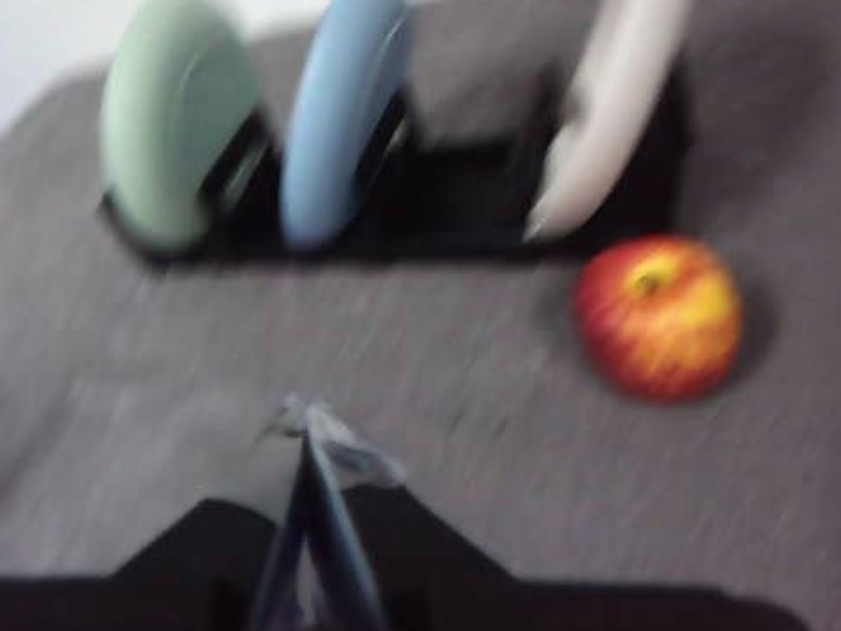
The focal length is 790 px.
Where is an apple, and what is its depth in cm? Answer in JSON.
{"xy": [656, 296], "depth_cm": 35.8}
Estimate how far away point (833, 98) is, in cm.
48.4
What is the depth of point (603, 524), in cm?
35.8
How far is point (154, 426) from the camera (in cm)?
52.2
